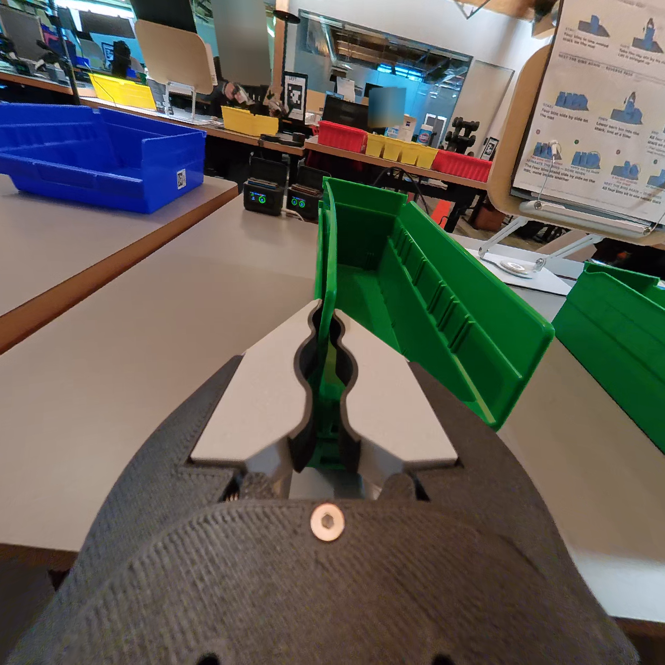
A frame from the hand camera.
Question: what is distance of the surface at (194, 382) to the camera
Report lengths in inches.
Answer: 8.8

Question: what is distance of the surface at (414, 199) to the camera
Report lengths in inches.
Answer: 120.4

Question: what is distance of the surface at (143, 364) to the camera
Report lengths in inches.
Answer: 8.9

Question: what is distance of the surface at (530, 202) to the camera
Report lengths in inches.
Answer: 17.5

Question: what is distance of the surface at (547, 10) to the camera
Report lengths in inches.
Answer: 196.3

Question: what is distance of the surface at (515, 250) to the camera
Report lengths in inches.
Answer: 29.5

